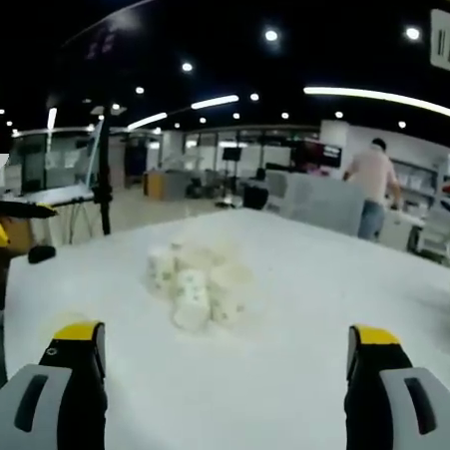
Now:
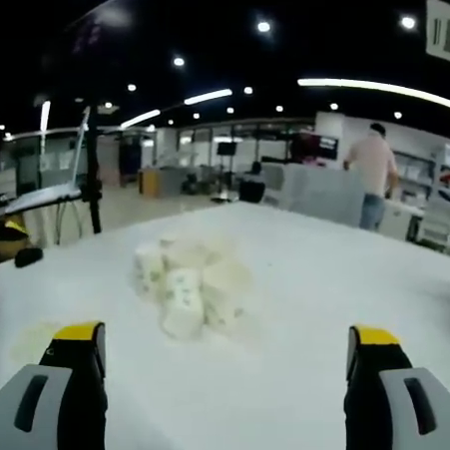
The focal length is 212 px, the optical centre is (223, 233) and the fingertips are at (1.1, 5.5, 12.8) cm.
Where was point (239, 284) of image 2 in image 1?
[243, 285]
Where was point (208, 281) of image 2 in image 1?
[214, 281]
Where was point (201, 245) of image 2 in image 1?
[207, 249]
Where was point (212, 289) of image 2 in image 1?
[217, 288]
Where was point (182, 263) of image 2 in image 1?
[191, 265]
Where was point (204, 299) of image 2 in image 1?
[210, 297]
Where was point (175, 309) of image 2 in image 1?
[185, 305]
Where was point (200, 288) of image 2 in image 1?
[207, 287]
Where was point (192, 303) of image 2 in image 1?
[200, 300]
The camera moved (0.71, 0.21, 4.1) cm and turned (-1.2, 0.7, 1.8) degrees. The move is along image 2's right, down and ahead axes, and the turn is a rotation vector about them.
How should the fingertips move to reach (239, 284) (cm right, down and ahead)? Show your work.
Match in image 1: (243, 285)
Lens distortion: small
Corrected for the turn = (243, 285) rotated by (1.2, -0.7, -1.8) degrees = (242, 280)
Parallax in y = 280 - 284 = -4 px, too small to triangulate
Estimated depth ~ 26.6 cm
Right of the camera ~ 2.1 cm
Down from the camera ~ 6.6 cm
From the fingertips = (right, down, depth) - fingertips = (2.1, 6.6, 26.6) - (1.1, 5.5, 12.8) = (1.0, 1.1, 13.8) cm
Between the fingers? no
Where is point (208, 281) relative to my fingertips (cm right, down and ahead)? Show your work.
Match in image 1: (214, 281)
Lens distortion: small
Corrected for the turn = (214, 281) rotated by (1.2, -0.7, -1.8) degrees = (213, 277)
Parallax in x = 213 - 208 = 5 px, too small to triangulate
Estimated depth ~ 26.4 cm
Right of the camera ~ -1.9 cm
Down from the camera ~ 6.2 cm
From the fingertips = (right, down, depth) - fingertips = (-1.9, 6.2, 26.4) - (1.1, 5.5, 12.8) = (-3.0, 0.7, 13.6) cm
Between the fingers? no
